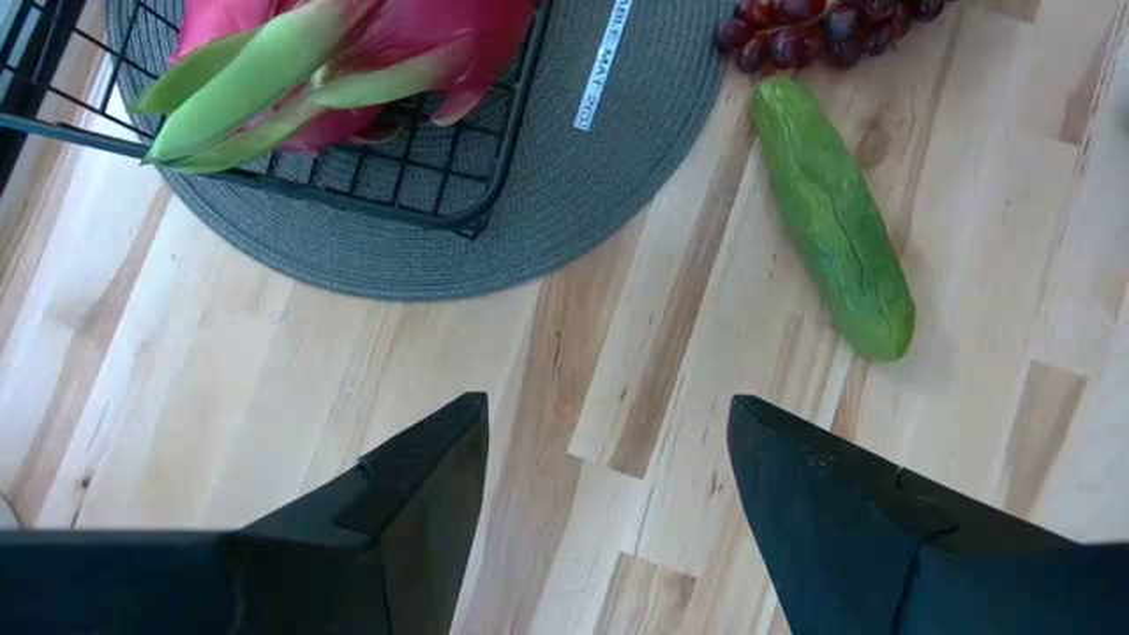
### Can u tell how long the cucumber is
~16.0 cm

